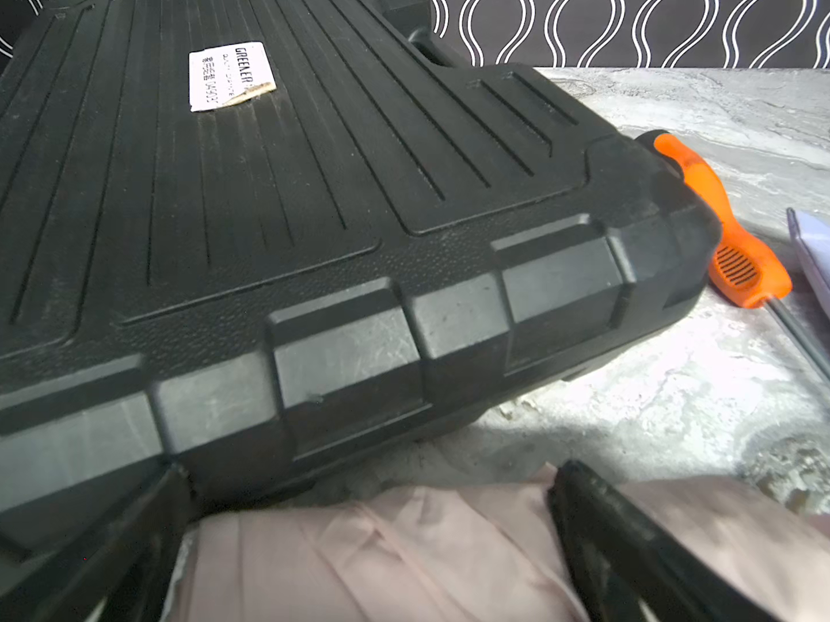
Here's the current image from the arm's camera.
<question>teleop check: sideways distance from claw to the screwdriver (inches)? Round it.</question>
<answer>right: 7</answer>
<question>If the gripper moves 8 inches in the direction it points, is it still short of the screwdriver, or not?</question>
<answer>no</answer>
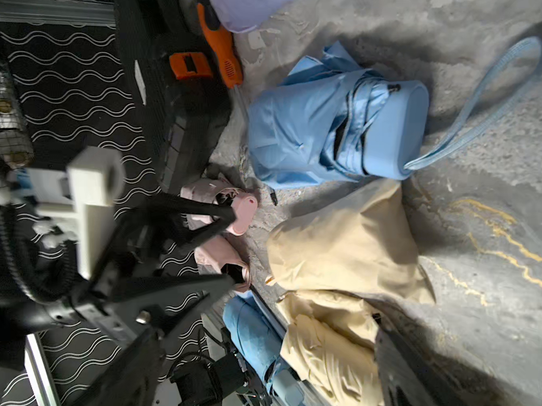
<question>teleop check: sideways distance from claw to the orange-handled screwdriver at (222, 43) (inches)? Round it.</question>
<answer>left: 2</answer>
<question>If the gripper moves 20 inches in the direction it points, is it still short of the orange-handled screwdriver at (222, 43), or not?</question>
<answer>no</answer>
